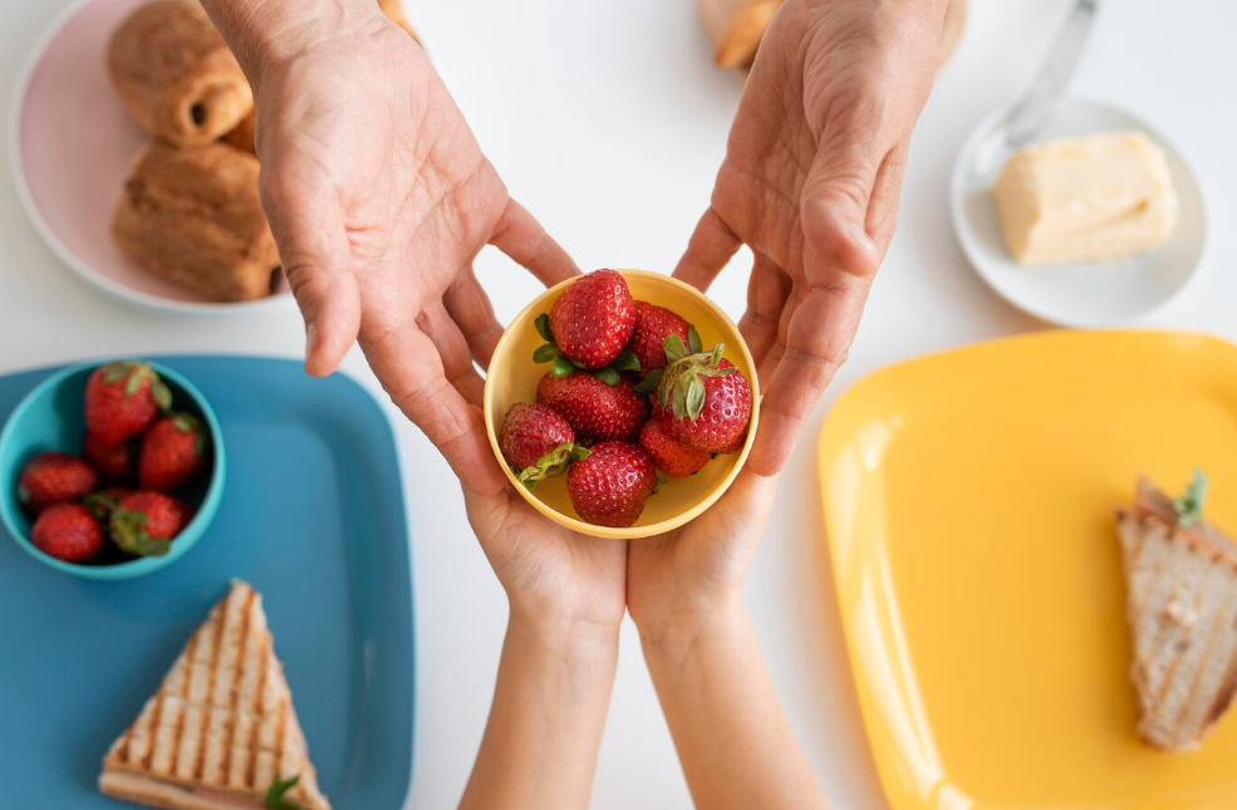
between the white round plate near (1075,281) and the red strawberry near (595,406) which is further from camera the white round plate
From the image, estimate how long the butter slice near (1085,200) really is. (Unit: centimeters) No need to be exact. 9 centimeters
checking depth order, the yellow ceramic bowl near (529,373) or the butter slice near (1085,200) nearer the camera? the yellow ceramic bowl
